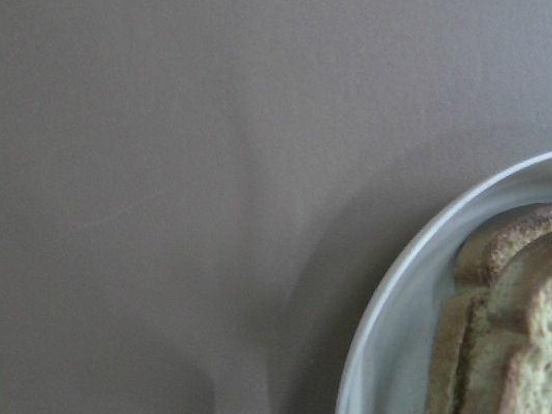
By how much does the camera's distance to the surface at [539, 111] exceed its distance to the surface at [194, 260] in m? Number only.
0.029
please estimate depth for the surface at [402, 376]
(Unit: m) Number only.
0.172
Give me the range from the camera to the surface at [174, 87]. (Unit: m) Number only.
0.153
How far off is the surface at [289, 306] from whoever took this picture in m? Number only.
0.167
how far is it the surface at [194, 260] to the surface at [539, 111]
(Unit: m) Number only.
0.145
